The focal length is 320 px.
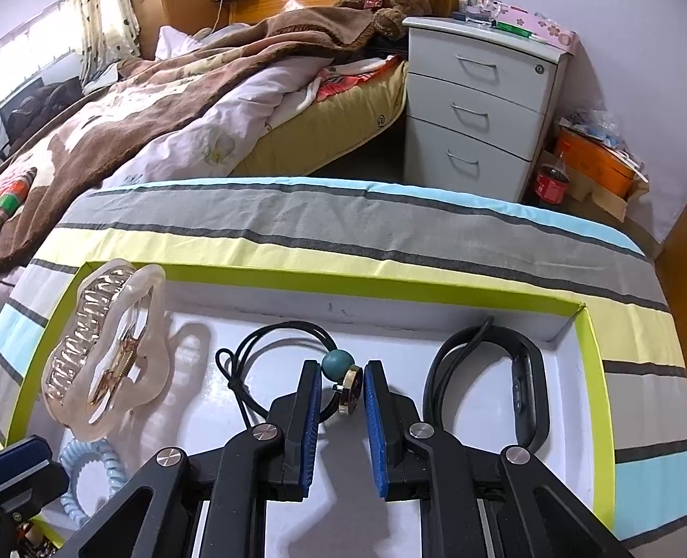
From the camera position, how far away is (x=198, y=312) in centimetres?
15.6

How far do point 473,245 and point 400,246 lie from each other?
0.046 meters

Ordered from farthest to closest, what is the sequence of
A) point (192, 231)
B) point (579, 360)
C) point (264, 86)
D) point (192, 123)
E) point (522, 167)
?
point (522, 167) > point (264, 86) > point (192, 123) > point (192, 231) > point (579, 360)

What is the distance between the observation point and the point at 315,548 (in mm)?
87

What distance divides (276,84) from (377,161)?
51.1cm

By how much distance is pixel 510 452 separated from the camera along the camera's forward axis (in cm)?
6.4

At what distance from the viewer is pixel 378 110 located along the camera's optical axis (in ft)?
2.460

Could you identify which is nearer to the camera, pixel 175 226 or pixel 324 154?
pixel 175 226

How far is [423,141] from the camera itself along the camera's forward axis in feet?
2.780

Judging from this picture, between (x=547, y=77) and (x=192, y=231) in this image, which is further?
(x=547, y=77)

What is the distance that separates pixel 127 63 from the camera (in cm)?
139.5

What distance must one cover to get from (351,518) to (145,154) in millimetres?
535

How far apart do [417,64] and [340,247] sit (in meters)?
0.764

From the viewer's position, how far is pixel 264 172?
2.001 ft

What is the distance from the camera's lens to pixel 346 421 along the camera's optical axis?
0.120 metres

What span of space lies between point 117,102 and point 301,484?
1.273 meters

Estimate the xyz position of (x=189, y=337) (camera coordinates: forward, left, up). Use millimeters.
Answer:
(147, 80, -30)

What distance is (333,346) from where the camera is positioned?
138 mm

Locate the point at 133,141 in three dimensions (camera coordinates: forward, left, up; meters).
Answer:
(0.452, 0.390, 0.263)

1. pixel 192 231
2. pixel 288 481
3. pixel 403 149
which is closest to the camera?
pixel 288 481

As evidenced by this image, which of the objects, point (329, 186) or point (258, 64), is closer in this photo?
point (329, 186)

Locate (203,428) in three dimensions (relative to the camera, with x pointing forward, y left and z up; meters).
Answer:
(0.118, 0.062, -0.065)

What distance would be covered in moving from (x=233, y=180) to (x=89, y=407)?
0.197 m
